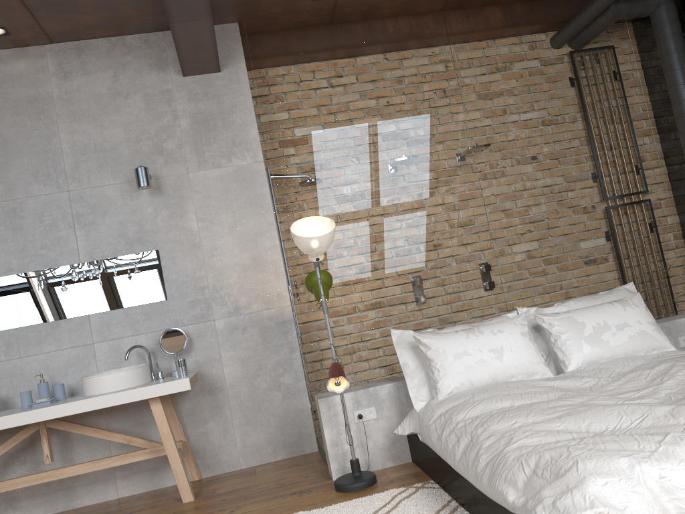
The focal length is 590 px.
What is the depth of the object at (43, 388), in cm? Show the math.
Edges: (41, 373), (45, 399)
Physical size: about 18.2 cm
Size in pixels = sqrt((45 - 41)^2 + (399 - 373)^2) = 26 px
Distance = focal length * physical size / size in pixels = 590 * 18.2 / 26 = 413.0 cm
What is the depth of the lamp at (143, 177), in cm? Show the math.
Edges: (141, 165), (145, 189)
Physical size: about 17.4 cm
Size in pixels = sqrt((145 - 141)^2 + (189 - 165)^2) = 24 px
Distance = focal length * physical size / size in pixels = 590 * 17.4 / 24 = 427.8 cm
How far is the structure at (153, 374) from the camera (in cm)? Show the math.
Edges: (126, 351), (163, 378)
Physical size: about 31.9 cm
Size in pixels = sqrt((163 - 126)^2 + (378 - 351)^2) = 46 px
Distance = focal length * physical size / size in pixels = 590 * 31.9 / 46 = 409.2 cm
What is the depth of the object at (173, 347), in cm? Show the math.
Edges: (178, 328), (177, 377)
Physical size: about 34.9 cm
Size in pixels = sqrt((178 - 177)^2 + (377 - 328)^2) = 49 px
Distance = focal length * physical size / size in pixels = 590 * 34.9 / 49 = 420.2 cm
